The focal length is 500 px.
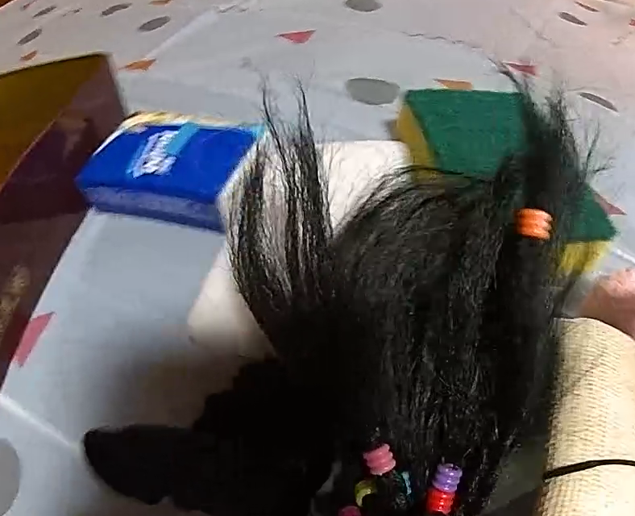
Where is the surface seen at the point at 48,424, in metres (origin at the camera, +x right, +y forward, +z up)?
(-0.100, 0.156, -0.054)

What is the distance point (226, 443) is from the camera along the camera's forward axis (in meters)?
0.126

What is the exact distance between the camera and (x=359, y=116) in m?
0.267

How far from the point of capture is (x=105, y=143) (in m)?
0.215

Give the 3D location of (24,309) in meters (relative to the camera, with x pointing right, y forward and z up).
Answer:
(-0.121, 0.180, -0.013)

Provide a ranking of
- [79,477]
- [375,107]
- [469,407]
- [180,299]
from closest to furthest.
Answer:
[469,407] < [79,477] < [180,299] < [375,107]

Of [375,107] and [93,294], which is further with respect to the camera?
[375,107]

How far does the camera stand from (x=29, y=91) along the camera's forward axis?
0.252m

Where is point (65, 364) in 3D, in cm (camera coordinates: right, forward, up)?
(-9.8, 17.1, -3.5)

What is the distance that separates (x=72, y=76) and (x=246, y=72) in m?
0.110

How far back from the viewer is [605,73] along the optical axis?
1.145 ft

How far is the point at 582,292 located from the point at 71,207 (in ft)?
0.756

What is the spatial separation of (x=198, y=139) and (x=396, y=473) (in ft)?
0.533

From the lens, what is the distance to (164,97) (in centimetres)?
29.0

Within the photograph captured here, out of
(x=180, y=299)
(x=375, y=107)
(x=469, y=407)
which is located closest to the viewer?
(x=469, y=407)

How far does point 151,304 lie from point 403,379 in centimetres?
11.6

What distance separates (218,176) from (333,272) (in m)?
0.096

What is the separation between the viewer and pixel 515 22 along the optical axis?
1.335ft

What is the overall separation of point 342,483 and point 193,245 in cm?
12.4

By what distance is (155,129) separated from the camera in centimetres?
21.7

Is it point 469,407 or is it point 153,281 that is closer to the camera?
point 469,407

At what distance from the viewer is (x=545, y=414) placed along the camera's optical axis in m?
0.112

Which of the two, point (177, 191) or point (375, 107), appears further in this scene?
point (375, 107)
